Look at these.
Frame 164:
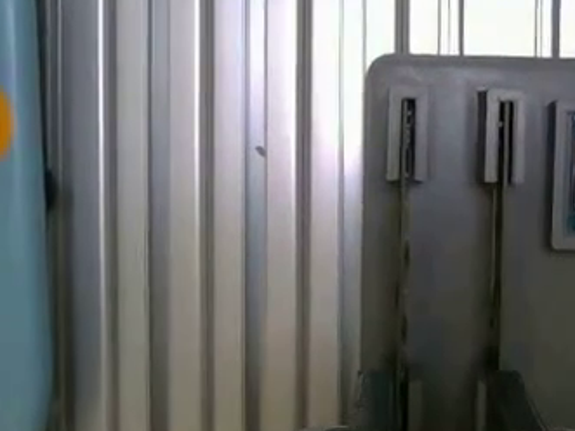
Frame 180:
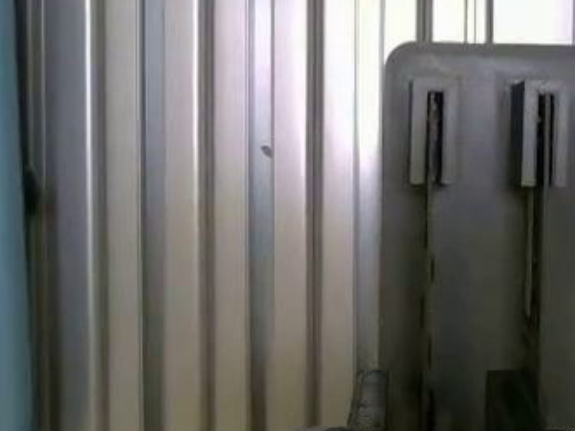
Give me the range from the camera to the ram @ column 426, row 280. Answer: Somewhere near 0.242 m.
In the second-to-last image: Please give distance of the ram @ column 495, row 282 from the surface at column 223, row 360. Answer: Approximately 0.118 m.
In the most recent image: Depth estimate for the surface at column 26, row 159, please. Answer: I'd say 0.266 m.
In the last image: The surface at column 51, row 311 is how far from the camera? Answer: Estimated at 0.272 m.
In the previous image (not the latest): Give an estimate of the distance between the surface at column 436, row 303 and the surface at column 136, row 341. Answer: The distance is about 0.126 m.
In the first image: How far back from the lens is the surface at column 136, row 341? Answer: The camera is 0.299 m from the surface at column 136, row 341.
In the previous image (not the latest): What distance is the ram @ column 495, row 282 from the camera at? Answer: Maybe 0.265 m.
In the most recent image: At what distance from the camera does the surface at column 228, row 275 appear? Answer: 0.263 m or so.
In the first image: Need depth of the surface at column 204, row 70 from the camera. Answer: About 0.289 m.
